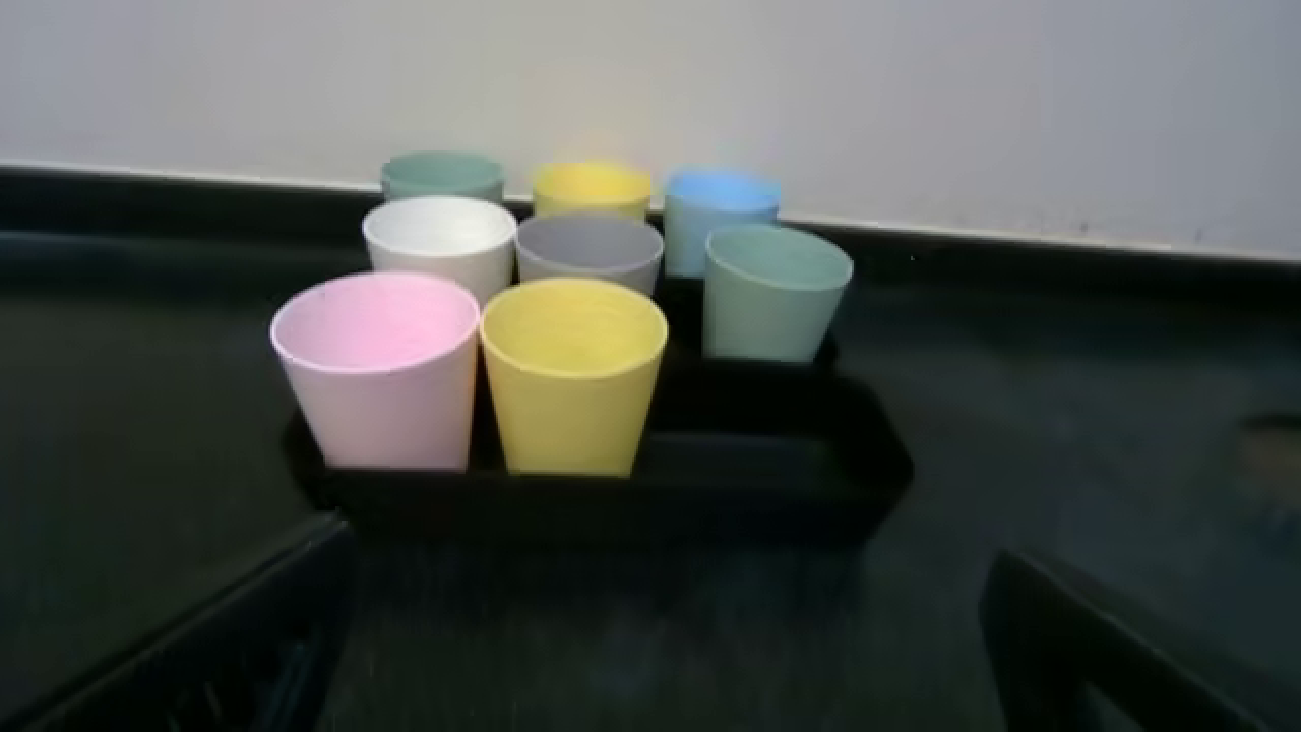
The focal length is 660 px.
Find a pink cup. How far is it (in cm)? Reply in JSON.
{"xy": [385, 371], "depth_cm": 22.4}
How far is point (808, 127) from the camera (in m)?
0.46
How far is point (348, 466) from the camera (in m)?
0.25
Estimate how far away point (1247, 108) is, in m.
0.47
